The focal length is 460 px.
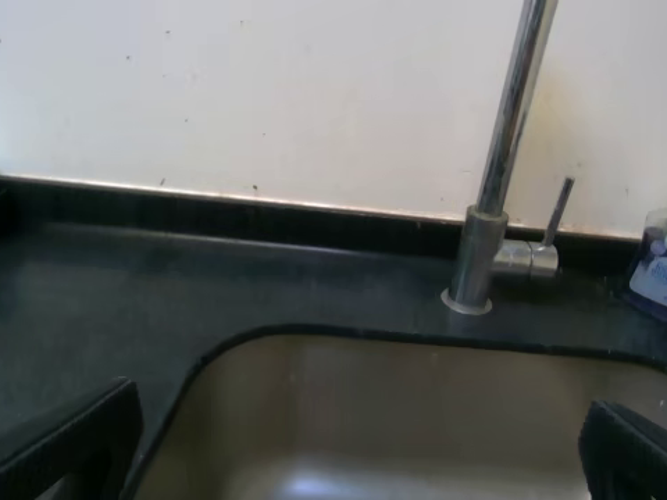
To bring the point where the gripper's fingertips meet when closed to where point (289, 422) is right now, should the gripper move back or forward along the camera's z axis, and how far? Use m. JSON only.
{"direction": "forward", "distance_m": 0.255}

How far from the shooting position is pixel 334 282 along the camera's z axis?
45.0 centimetres

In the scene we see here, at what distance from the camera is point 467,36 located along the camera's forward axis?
1.393 ft

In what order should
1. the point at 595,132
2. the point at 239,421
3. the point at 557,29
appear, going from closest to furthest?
1. the point at 239,421
2. the point at 557,29
3. the point at 595,132

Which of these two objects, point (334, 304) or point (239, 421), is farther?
point (334, 304)

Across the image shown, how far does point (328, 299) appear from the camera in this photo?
0.424 metres

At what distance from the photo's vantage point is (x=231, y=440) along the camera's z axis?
331 millimetres

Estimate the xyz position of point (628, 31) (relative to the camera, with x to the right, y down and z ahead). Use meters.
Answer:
(0.282, -0.209, 0.417)

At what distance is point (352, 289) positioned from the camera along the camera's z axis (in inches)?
17.35

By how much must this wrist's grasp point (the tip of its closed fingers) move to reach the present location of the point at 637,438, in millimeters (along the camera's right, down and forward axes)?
(47, 1, -23)

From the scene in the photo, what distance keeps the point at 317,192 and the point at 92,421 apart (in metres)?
0.427

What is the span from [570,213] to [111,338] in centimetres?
47.2

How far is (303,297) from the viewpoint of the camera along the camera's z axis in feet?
1.386

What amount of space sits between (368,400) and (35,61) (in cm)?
45.0

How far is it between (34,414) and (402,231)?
0.352 metres

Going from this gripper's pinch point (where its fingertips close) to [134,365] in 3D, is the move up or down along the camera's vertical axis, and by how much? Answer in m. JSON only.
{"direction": "down", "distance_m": 0.053}

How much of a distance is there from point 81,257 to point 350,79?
321mm

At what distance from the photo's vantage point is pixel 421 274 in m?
0.472

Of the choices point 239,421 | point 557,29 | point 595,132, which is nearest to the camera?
point 239,421

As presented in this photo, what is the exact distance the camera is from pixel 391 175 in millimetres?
486

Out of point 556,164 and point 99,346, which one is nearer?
point 99,346

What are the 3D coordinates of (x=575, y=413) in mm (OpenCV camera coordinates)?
(203, 137, 367)

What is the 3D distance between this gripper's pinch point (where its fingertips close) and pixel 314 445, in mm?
281

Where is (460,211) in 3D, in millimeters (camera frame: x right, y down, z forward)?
(141, -42, 497)

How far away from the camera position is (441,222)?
488mm

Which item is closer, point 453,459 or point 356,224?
point 453,459

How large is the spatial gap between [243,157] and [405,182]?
0.173 metres
